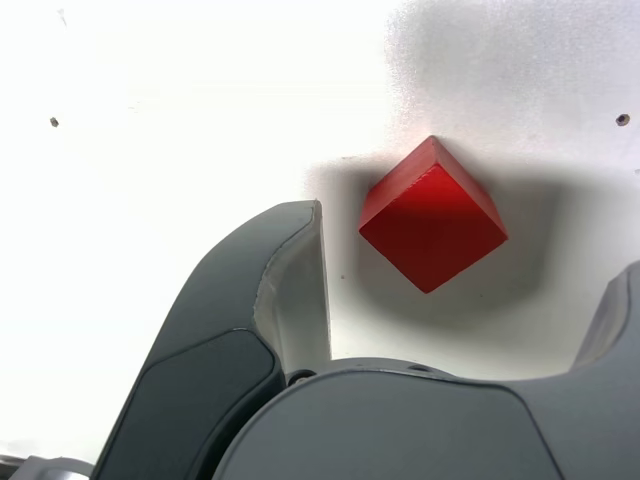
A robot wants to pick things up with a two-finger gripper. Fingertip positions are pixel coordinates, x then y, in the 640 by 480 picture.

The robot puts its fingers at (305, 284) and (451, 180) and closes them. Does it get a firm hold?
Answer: No

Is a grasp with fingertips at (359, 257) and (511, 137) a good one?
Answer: Yes

